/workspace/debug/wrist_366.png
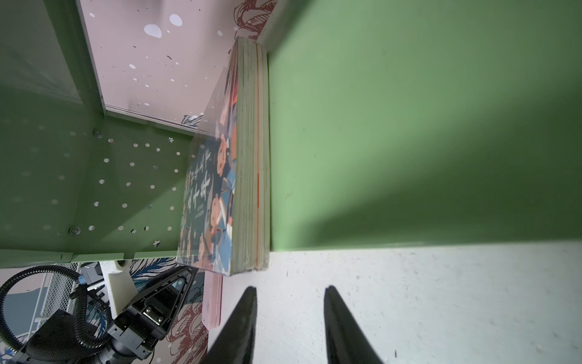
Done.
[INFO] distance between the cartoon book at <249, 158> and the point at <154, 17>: 17.6 in
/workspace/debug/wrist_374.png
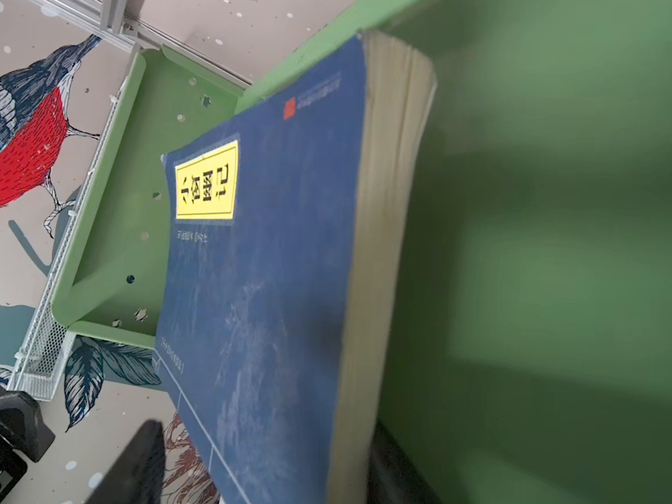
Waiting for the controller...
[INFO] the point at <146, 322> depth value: 10.5 in
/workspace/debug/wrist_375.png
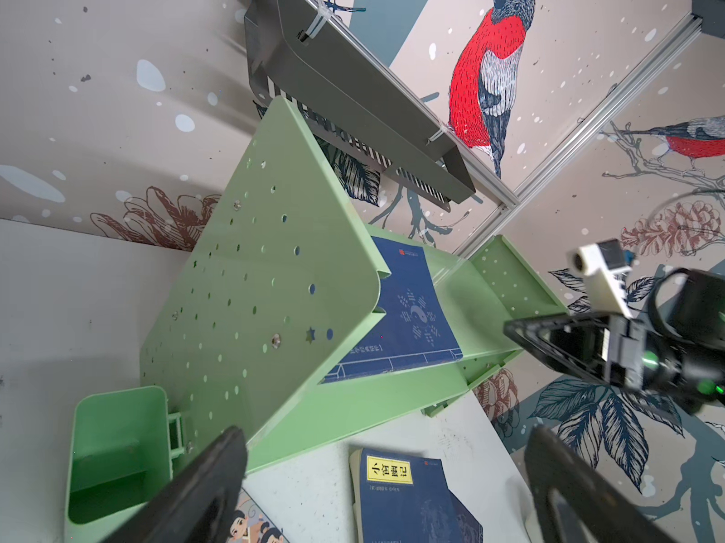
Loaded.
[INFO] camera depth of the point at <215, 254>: 11.5 in
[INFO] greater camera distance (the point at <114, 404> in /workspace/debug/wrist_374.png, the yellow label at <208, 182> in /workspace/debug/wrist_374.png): the point at <114, 404> in /workspace/debug/wrist_374.png
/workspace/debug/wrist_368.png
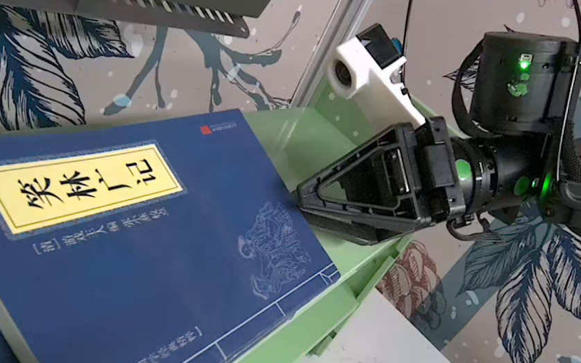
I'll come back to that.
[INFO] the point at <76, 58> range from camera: 22.8 in
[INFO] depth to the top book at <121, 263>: 8.4 in
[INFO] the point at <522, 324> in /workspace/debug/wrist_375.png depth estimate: 13.7 in
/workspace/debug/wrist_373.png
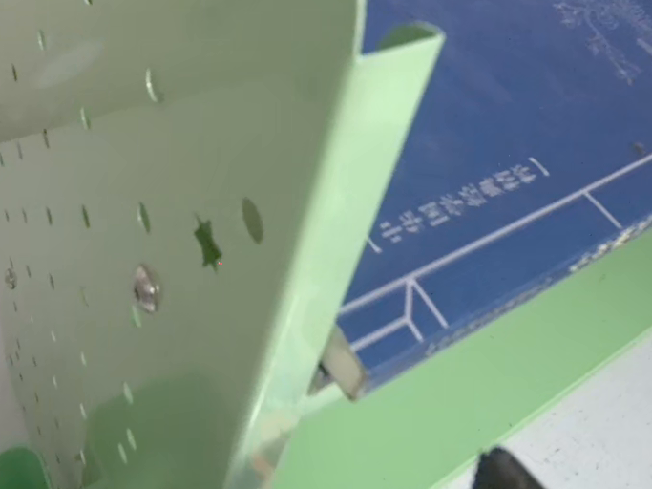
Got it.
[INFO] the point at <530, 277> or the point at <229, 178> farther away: the point at <530, 277>
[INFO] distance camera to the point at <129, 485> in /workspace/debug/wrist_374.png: 2.7 in
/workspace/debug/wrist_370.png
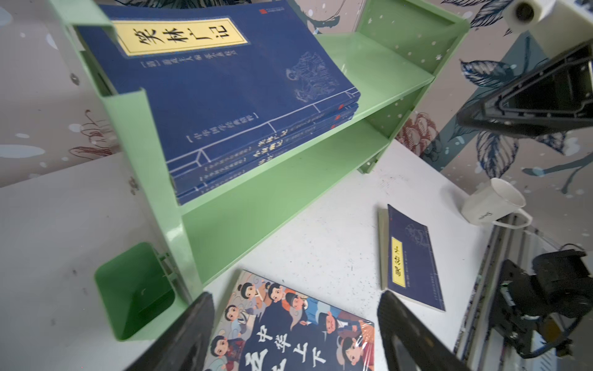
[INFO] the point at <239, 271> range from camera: 14.6 in
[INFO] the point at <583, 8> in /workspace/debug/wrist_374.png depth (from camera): 3.9 in
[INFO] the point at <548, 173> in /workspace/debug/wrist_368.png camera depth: 13.6 in
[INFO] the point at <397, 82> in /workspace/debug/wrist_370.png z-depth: 13.2 in
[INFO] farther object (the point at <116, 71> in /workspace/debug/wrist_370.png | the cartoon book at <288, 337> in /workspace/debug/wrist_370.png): the cartoon book at <288, 337> in /workspace/debug/wrist_370.png
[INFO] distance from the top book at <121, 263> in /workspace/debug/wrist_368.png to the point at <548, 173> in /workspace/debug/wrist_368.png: 12.0 in
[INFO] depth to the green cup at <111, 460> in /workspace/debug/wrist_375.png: 12.8 in
